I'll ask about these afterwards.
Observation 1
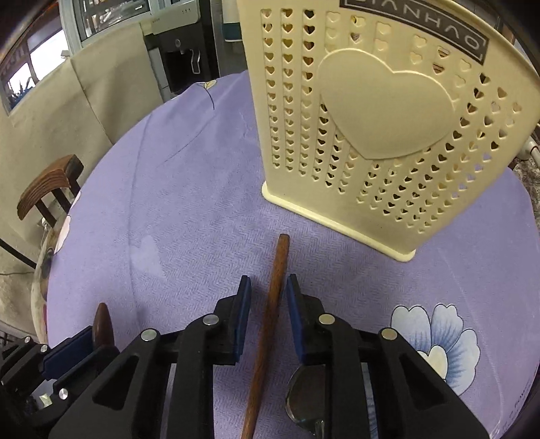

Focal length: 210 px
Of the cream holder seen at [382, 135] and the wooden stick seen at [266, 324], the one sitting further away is the wooden stick.
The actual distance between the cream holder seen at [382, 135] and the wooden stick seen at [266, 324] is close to 12 cm.
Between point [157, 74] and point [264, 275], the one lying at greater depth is point [157, 74].
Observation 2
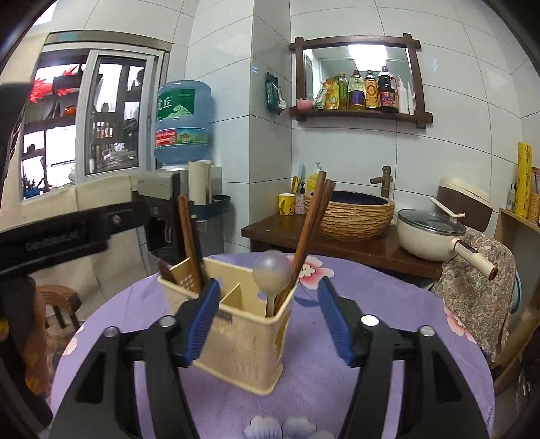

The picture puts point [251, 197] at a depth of 91 cm.
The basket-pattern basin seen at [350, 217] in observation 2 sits 66 cm from the camera.
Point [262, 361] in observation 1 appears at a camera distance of 10 cm.
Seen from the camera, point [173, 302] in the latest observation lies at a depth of 20 cm.
